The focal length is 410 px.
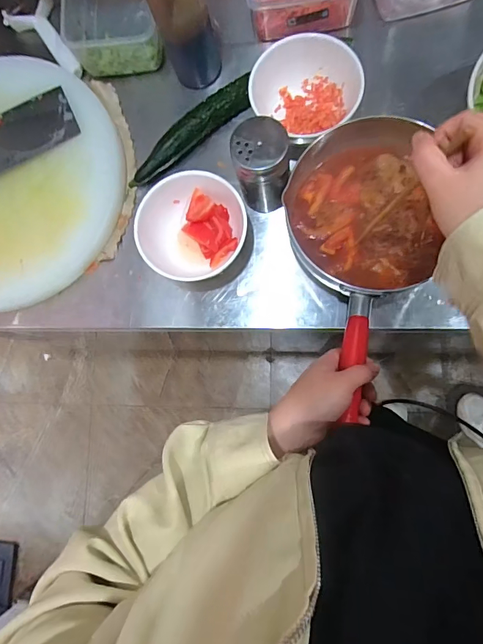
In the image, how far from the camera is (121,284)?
0.567 meters

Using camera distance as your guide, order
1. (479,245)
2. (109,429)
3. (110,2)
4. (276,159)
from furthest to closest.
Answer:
1. (109,429)
2. (110,2)
3. (276,159)
4. (479,245)

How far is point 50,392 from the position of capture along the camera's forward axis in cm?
141.4

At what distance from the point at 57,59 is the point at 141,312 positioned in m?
0.421

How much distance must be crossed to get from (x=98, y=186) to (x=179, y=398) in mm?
904

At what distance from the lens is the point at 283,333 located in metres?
1.330

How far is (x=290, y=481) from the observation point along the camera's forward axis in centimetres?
25.1

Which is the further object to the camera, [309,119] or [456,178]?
[309,119]

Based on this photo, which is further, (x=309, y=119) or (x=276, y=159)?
(x=309, y=119)

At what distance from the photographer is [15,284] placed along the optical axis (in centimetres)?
55.7

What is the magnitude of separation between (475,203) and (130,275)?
42.3cm

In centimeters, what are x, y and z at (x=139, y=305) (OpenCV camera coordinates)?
(-13.9, -2.3, 55.4)

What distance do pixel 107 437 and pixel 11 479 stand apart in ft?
1.214

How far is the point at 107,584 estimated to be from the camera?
0.288 meters

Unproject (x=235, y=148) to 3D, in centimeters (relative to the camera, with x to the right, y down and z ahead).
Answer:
(-0.6, -18.9, 44.4)

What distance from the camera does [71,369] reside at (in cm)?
141.6

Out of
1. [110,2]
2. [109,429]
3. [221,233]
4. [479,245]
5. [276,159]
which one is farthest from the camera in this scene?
[109,429]

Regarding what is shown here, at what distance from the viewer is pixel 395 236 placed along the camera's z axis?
50.1 centimetres

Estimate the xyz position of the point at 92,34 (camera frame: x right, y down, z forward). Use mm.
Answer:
(-227, -436, 620)

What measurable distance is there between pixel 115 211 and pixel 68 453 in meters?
1.099

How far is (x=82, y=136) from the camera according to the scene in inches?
22.69

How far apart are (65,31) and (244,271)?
429mm

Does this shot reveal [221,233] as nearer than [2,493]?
Yes
